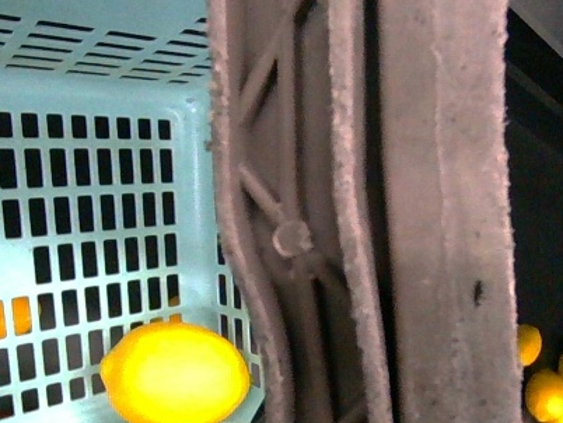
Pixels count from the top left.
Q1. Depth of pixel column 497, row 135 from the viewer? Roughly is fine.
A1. 7 cm

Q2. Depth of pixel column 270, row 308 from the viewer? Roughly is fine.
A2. 8 cm

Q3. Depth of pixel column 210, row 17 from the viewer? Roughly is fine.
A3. 8 cm

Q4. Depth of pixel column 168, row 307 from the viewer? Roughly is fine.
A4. 36 cm

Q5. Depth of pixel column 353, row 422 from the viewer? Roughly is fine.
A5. 7 cm

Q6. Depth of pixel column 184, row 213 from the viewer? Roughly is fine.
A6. 37 cm

